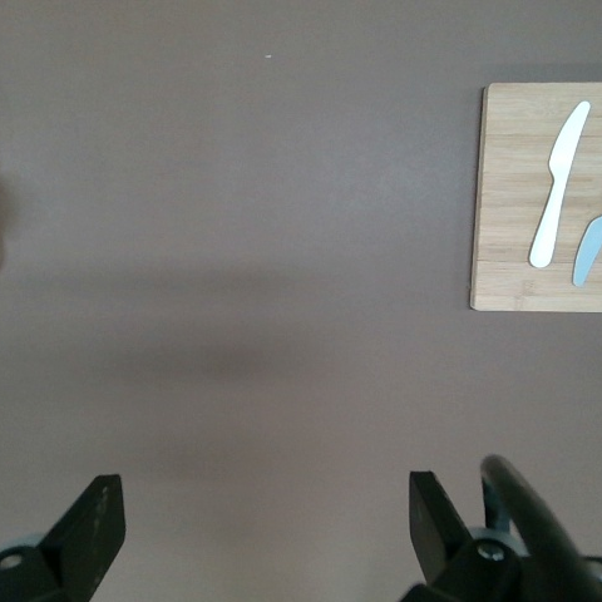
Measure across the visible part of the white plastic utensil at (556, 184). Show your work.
Real size: about 17.1 cm
Edge pixels: (535, 266), (577, 105)
Size in pixels = sqrt((577 - 535)^2 + (266 - 105)^2) = 166 px
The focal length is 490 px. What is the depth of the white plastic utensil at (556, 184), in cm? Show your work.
Distance = focal length * real size / size in pixels = 490 * 17.1 / 166 = 50.5 cm
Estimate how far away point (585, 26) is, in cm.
49.4
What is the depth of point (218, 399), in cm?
58.1
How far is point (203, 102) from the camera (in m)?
0.523
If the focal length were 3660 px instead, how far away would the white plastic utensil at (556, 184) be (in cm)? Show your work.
Distance = focal length * real size / size in pixels = 3660 * 17.1 / 166 = 377.0 cm
